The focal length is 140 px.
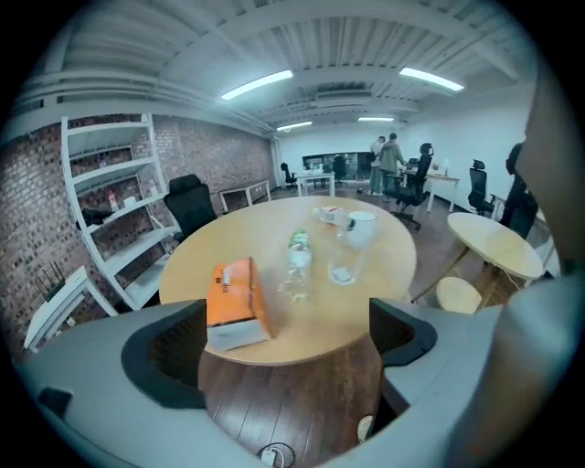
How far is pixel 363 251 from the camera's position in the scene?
36.1 cm

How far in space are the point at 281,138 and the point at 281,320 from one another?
21.215 ft

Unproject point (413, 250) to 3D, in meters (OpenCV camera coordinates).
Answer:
(0.353, 0.053, 0.323)

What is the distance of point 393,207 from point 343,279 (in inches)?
122.88

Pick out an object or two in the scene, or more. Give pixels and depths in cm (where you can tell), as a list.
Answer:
- clear glass (342, 265)
- green-capped bottle (296, 260): 32.7 cm
- white mug (361, 223): 32.2 cm
- orange carton (236, 303)

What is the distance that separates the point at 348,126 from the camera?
435.8cm

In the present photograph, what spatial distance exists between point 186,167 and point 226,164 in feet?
4.04

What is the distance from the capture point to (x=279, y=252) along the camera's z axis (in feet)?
1.39

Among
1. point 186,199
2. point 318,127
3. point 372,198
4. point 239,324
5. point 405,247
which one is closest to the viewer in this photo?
point 239,324

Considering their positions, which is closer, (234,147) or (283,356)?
(283,356)

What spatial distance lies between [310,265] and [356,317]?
6.51 inches

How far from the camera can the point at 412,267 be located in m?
0.27

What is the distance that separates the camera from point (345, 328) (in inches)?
7.64

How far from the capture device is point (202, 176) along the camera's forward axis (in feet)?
7.97

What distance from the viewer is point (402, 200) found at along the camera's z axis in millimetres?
1605

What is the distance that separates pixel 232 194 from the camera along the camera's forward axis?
11.385 ft

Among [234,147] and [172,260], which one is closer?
[172,260]

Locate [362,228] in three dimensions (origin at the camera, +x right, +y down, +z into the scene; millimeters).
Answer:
(177, -12, 325)
